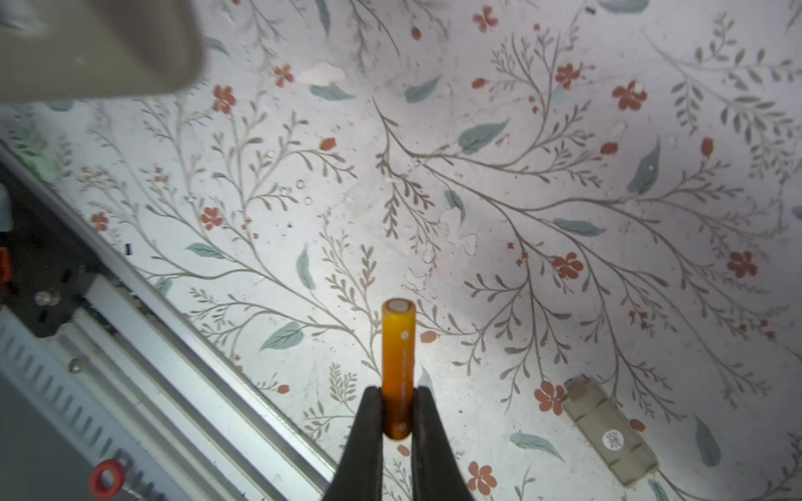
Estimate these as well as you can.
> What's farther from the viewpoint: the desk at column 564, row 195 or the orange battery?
desk
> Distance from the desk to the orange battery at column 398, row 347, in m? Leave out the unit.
0.140
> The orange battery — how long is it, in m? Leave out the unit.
0.044
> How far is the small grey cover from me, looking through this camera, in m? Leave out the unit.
0.159
